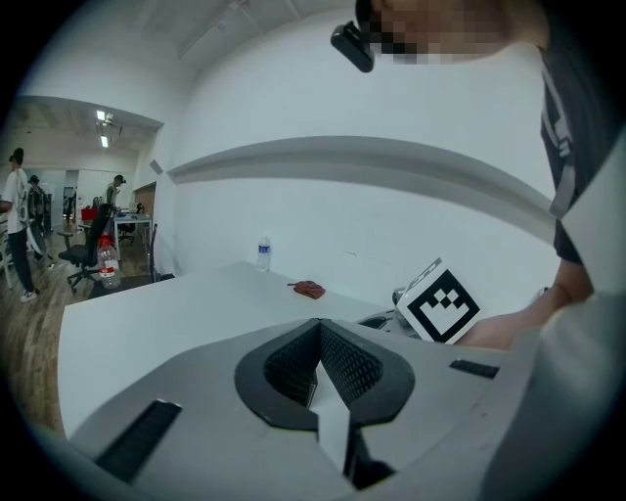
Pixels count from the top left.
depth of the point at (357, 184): 61 centimeters.
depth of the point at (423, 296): 12 centimeters.
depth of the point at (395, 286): 61 centimeters.
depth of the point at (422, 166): 49 centimeters.
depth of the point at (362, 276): 66 centimeters.
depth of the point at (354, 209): 63 centimeters.
